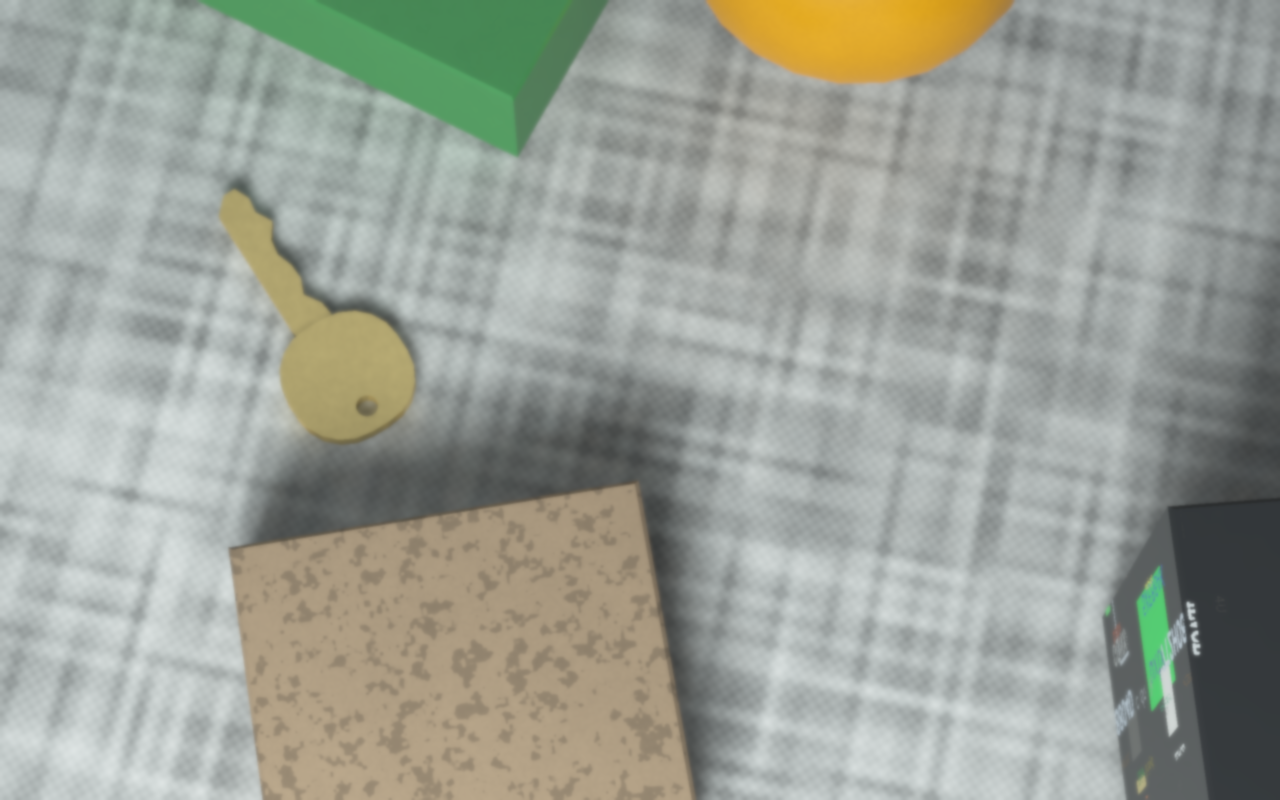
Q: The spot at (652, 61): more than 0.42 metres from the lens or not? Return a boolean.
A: True
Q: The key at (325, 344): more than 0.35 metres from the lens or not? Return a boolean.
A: True
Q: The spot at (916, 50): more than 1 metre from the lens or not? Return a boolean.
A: False
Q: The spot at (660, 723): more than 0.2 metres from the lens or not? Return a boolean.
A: True
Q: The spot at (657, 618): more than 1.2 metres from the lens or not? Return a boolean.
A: False
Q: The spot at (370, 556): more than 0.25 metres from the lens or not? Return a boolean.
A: True
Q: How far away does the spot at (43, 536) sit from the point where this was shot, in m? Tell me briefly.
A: Somewhere near 0.557 metres.
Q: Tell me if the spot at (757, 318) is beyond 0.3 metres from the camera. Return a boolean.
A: True
